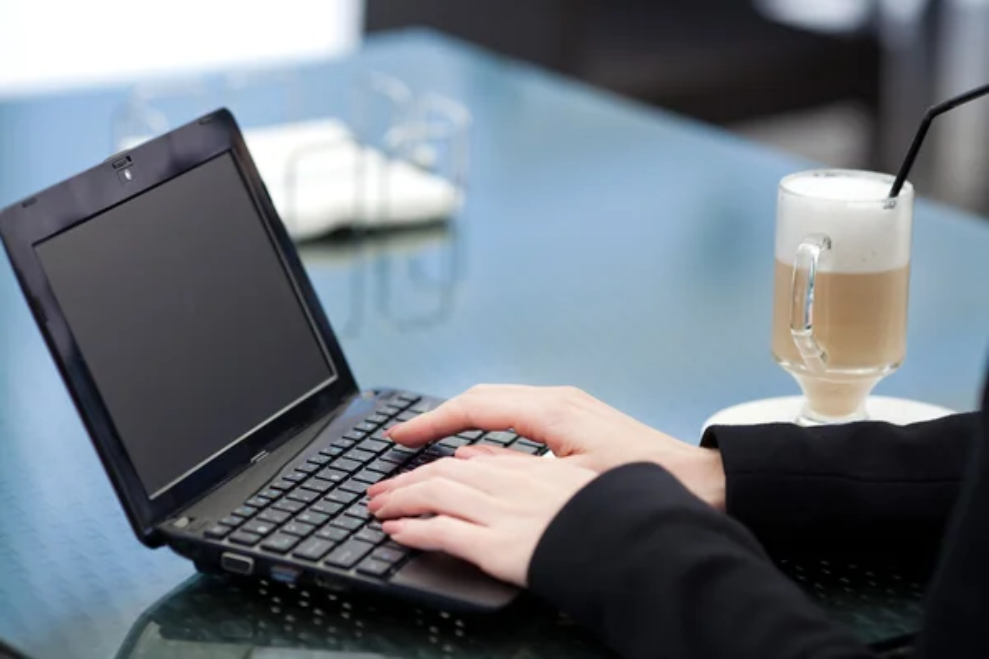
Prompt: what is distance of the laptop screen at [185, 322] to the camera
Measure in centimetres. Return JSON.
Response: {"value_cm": 129.0}

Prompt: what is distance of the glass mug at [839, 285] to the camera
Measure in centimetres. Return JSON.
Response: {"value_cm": 134.6}

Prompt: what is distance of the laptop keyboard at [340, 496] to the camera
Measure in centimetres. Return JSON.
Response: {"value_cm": 123.4}

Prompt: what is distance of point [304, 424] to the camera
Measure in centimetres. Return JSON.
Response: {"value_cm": 132.4}

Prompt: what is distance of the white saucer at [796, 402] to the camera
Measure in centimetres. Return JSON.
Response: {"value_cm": 141.2}

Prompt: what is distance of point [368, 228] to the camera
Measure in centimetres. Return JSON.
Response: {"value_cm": 179.5}

